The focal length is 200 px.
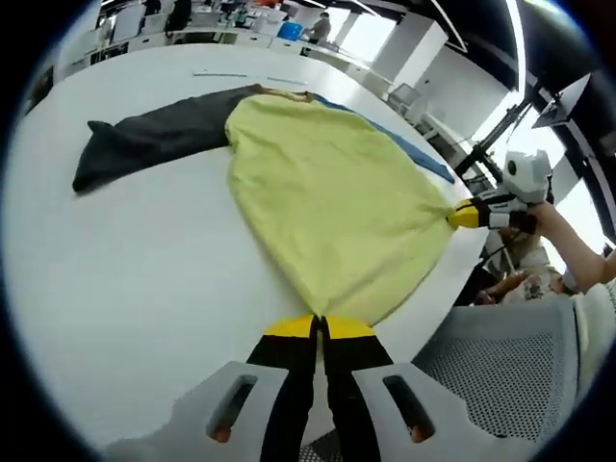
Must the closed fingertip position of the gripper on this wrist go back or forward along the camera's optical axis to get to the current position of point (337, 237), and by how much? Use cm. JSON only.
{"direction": "forward", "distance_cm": 5.2}

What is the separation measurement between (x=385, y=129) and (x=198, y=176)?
44.1 cm

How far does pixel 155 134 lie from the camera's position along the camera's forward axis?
0.509 ft

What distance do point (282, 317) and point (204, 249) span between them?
0.07 m

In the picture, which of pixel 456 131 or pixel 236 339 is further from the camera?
pixel 456 131

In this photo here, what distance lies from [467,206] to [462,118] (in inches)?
180.46

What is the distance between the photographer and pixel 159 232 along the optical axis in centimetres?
12.5

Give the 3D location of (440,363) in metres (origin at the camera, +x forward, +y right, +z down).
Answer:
(0.146, 0.127, 0.138)

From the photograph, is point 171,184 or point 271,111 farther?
point 271,111

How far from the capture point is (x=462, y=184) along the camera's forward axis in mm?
538

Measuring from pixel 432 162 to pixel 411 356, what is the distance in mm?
503

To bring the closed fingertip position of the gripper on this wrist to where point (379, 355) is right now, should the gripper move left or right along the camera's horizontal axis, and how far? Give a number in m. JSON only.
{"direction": "right", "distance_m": 0.029}

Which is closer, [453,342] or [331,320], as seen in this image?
[331,320]

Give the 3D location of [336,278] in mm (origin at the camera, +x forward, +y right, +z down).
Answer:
(150, 15, 37)

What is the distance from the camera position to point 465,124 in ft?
9.85

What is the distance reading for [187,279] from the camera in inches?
4.63

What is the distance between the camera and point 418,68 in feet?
9.19

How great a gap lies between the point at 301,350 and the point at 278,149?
20.4 centimetres

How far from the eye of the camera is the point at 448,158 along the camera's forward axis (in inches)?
83.68

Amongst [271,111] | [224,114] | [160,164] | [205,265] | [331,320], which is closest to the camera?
[331,320]

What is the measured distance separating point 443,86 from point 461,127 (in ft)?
3.37

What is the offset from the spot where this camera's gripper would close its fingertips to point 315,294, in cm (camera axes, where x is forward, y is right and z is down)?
(1.3, 0.2, -0.5)

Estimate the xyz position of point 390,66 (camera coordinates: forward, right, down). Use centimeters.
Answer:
(287.6, 145.5, -319.5)

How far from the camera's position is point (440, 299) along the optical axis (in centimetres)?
19.9

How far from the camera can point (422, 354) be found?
16.1 centimetres

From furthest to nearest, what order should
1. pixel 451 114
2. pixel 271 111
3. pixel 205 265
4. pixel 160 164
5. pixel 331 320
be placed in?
1. pixel 451 114
2. pixel 271 111
3. pixel 160 164
4. pixel 205 265
5. pixel 331 320

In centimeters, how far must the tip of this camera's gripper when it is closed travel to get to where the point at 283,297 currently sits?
2.5
